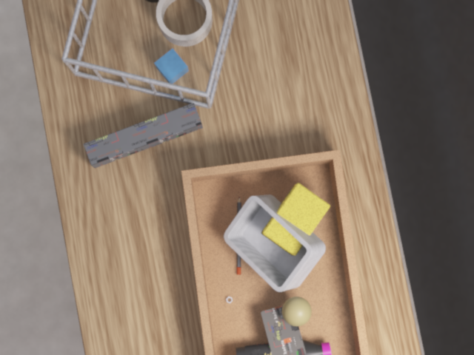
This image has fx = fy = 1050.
Q: Work out how far the box at 143,135 is from the camera's viewpoint. Use feet. Number only.
A: 5.7
Q: Tell me if the sponge at 298,215 is nearer to the camera than 2.6 ft.
A: no
Q: Report the point-to-point distance between the sponge at 298,215 and the spot at 347,308. Use feet. Number only.
A: 0.6
